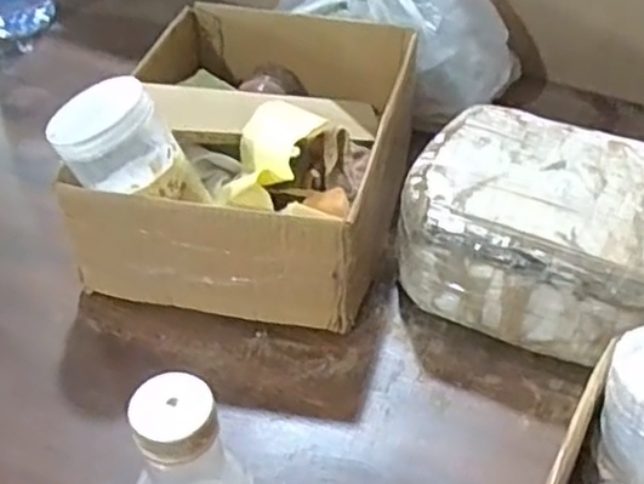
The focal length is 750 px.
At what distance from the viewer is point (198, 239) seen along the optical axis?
58.7 cm

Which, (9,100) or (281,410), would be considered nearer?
(281,410)

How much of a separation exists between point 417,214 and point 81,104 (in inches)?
10.73

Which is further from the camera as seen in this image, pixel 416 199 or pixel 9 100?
pixel 9 100

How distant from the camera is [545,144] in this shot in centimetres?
65.8

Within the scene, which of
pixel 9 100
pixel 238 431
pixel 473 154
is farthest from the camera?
pixel 9 100

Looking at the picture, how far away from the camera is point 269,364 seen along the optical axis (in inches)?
24.21

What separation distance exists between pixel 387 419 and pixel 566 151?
0.914 feet

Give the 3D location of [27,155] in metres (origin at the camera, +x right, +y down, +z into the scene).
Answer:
(-0.319, -0.091, 0.820)

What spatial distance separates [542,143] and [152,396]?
0.444 metres

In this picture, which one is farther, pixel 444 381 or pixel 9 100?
pixel 9 100

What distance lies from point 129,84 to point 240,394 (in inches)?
10.07

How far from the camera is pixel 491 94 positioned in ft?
2.654

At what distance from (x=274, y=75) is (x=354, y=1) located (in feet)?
0.365

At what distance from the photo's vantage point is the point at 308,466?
545 mm

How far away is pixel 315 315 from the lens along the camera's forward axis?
61.8 centimetres

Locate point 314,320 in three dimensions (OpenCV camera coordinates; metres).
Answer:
(-0.006, 0.067, 0.621)

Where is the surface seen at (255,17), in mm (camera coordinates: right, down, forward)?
(-69, -231, 799)

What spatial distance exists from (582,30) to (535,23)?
2.23 inches

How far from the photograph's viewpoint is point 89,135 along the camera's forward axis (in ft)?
1.849

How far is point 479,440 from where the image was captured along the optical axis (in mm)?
553

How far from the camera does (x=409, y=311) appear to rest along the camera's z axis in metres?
0.654

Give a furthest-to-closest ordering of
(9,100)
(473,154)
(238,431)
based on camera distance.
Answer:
(9,100) > (473,154) > (238,431)
